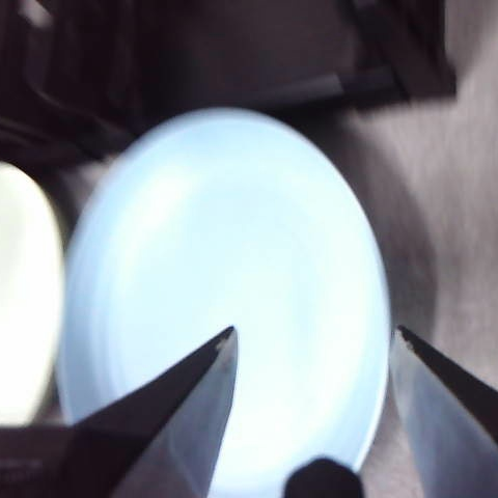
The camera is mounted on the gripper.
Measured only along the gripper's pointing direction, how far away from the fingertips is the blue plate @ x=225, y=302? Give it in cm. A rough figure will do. Around 10 centimetres
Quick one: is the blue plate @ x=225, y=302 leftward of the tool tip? Yes
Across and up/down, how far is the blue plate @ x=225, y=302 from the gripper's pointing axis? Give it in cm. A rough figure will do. 5 centimetres left, then 4 centimetres down
